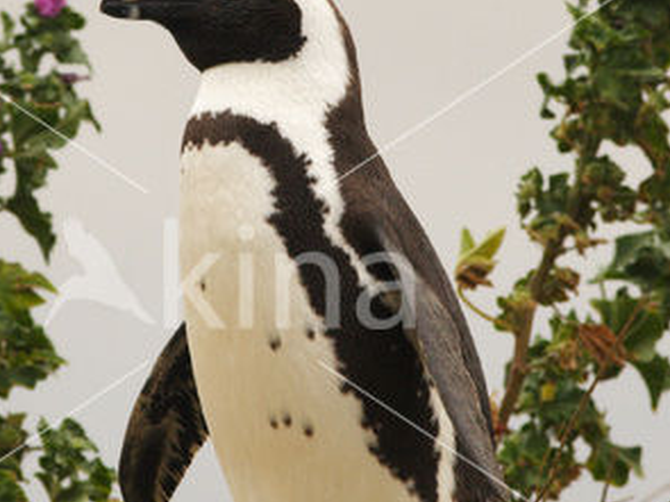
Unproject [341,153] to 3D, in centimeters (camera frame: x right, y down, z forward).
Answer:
(2, -27, 953)

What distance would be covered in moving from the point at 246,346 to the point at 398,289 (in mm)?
454

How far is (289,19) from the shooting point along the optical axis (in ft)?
32.0

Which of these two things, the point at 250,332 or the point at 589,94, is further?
the point at 589,94

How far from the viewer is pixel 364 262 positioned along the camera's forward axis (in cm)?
920

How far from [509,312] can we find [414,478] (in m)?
3.38

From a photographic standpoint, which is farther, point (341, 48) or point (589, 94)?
point (589, 94)

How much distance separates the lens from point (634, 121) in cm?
1249

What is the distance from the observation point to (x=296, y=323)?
913cm

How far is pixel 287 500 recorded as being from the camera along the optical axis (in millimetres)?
9472

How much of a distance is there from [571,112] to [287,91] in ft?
10.8

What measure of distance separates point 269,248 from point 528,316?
135 inches

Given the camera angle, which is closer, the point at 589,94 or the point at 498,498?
the point at 498,498

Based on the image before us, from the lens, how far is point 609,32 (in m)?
12.3

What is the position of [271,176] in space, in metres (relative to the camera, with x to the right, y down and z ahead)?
(-0.17, -0.20, 9.31)

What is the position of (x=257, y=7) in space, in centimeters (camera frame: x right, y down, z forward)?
(-22, -68, 976)

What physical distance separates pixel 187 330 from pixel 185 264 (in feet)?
0.69

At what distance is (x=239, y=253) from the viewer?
927 centimetres

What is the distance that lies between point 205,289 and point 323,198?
1.46ft

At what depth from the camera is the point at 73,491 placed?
38.8 ft

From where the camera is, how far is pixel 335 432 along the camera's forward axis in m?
9.16
